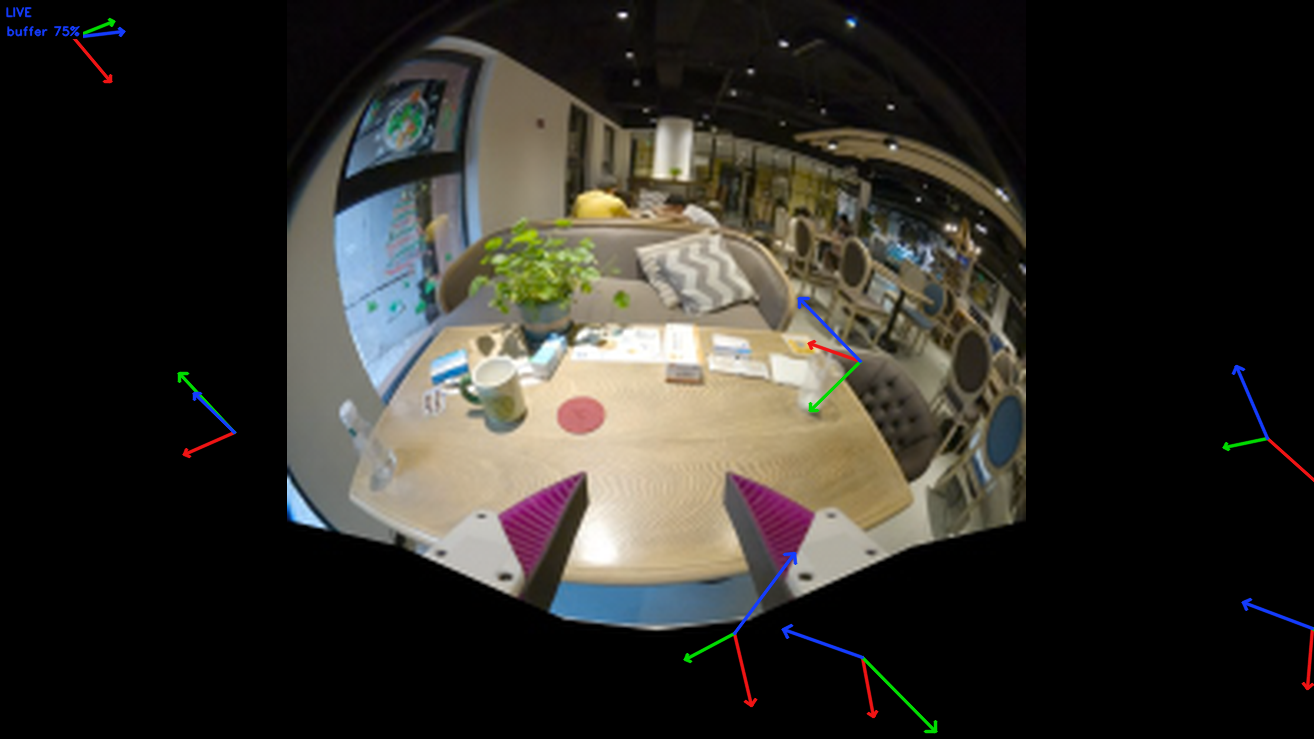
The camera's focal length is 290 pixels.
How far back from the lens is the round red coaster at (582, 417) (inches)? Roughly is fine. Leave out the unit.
20

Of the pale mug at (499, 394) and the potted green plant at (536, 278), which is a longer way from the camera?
potted green plant

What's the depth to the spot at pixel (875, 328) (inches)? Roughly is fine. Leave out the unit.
107

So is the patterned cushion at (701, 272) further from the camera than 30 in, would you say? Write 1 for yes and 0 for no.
1

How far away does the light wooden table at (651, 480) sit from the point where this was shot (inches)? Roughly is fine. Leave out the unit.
16

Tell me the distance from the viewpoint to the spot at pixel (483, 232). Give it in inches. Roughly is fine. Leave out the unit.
61

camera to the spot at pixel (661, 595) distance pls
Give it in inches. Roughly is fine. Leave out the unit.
33

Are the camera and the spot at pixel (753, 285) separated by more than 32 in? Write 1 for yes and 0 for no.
1

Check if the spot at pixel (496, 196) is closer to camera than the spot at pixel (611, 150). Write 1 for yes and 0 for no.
1

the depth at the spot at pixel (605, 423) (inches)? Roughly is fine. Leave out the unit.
19

